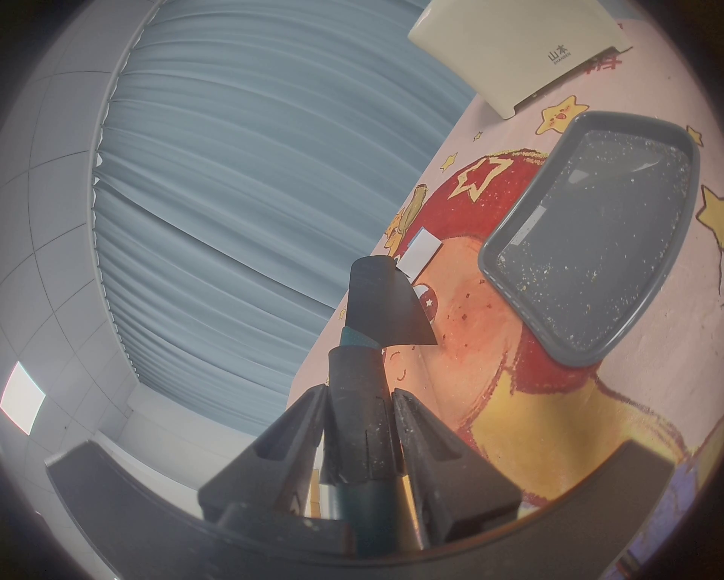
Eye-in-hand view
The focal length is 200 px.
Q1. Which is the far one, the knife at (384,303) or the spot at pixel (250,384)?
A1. The spot at pixel (250,384) is more distant.

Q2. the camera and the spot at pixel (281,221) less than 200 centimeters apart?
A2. yes

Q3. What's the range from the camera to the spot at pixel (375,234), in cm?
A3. Its depth is about 94.7 centimeters.

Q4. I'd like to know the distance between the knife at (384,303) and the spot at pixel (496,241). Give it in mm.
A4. Somewhere around 96 millimeters.

